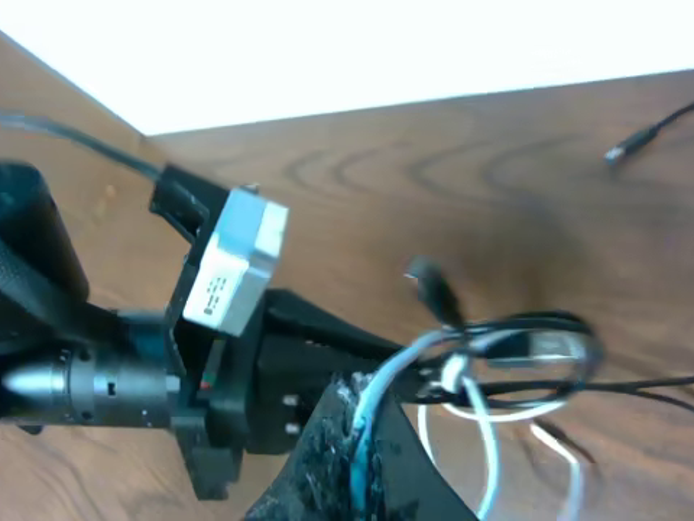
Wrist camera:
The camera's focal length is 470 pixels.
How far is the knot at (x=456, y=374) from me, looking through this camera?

Close to 22.1 cm.

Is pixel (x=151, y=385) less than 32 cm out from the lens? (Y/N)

Y

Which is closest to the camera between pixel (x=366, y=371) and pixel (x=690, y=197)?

That would be pixel (x=366, y=371).

